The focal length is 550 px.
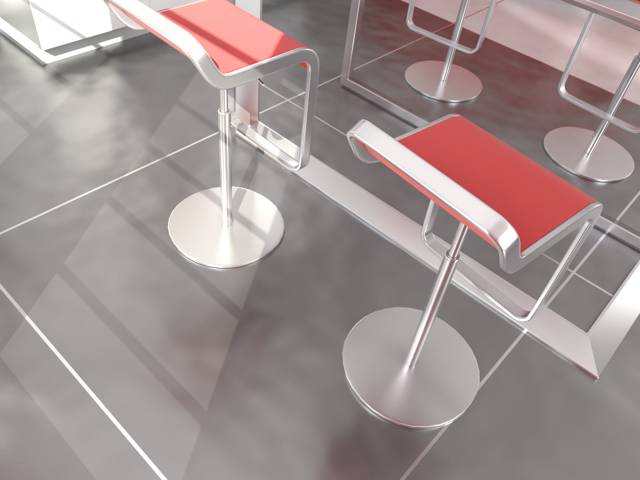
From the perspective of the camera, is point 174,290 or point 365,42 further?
point 365,42

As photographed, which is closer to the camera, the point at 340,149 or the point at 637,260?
the point at 637,260

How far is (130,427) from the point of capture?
1472 mm

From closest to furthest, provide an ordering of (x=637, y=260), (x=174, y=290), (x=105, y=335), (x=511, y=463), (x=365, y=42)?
(x=511, y=463) → (x=105, y=335) → (x=174, y=290) → (x=637, y=260) → (x=365, y=42)

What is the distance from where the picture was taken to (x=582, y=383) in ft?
5.61

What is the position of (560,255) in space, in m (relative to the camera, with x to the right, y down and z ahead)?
(0.91, 0.06, 2.11)

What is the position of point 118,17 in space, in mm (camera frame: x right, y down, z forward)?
(-540, -597, 1484)

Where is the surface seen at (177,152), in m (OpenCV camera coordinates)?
(-0.60, -0.36, 2.32)

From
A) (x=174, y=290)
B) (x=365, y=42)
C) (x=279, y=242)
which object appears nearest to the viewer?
(x=174, y=290)

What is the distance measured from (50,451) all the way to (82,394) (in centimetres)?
16

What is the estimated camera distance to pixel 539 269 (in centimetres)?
204

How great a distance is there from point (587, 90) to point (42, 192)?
279cm

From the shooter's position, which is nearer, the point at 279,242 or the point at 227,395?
the point at 227,395

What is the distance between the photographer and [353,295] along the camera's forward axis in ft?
6.12

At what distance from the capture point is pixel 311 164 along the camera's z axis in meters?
2.29

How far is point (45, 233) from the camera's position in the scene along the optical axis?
6.32 ft

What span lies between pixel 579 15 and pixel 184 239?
3331 mm

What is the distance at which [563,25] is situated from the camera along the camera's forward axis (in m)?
3.69

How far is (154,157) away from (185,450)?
127 centimetres

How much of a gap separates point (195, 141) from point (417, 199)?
976 millimetres

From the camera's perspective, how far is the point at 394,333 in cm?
176

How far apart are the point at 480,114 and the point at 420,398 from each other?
5.53ft

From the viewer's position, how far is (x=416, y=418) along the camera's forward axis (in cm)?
156
